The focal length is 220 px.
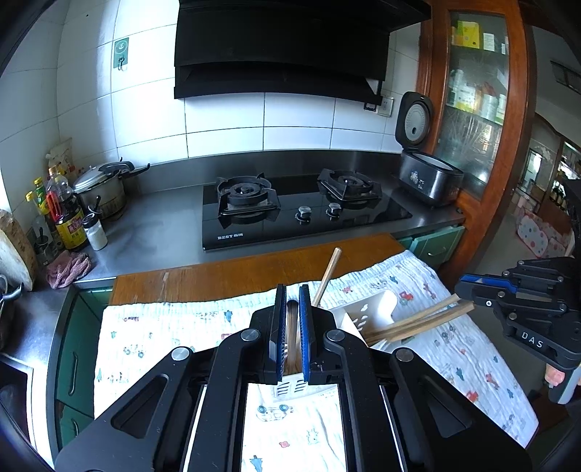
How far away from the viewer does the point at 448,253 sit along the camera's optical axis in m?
0.913

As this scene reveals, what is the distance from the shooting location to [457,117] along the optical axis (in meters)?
0.814

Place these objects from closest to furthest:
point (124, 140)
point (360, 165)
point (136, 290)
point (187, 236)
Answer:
point (136, 290)
point (187, 236)
point (124, 140)
point (360, 165)

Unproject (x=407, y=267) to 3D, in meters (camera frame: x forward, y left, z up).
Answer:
(0.523, -0.295, -0.086)

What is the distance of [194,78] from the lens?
2.008 ft

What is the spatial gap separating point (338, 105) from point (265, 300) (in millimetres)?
914

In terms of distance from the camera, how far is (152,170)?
0.779 metres

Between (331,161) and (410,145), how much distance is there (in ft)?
1.399

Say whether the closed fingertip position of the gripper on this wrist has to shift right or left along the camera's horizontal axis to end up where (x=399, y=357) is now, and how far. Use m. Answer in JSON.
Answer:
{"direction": "right", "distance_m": 0.036}

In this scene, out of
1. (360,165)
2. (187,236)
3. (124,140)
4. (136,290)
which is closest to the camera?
(136,290)

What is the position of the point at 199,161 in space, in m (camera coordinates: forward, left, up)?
(0.841, 0.388, 0.307)

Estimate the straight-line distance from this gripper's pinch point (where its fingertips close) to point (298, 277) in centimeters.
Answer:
36.8

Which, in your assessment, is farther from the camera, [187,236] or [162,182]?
[162,182]

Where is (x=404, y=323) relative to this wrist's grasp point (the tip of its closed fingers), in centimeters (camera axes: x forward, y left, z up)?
(11.1, -14.0, -7.7)

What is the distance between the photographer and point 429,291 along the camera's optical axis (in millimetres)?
456

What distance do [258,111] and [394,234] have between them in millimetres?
717

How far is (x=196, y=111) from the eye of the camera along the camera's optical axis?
0.739 m

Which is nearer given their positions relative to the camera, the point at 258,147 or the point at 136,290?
the point at 136,290

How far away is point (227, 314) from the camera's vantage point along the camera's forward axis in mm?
394

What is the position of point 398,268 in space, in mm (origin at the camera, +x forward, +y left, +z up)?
(518, -266, -86)

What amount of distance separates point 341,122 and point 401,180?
39.6cm

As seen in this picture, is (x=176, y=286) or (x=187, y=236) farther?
(x=187, y=236)

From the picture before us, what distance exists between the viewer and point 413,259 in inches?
21.70

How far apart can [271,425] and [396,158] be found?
133.6 cm

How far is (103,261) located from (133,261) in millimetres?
121

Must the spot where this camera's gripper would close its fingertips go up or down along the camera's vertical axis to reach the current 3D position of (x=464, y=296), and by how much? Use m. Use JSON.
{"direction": "down", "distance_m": 0.021}

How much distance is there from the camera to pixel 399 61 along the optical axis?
2.685 ft
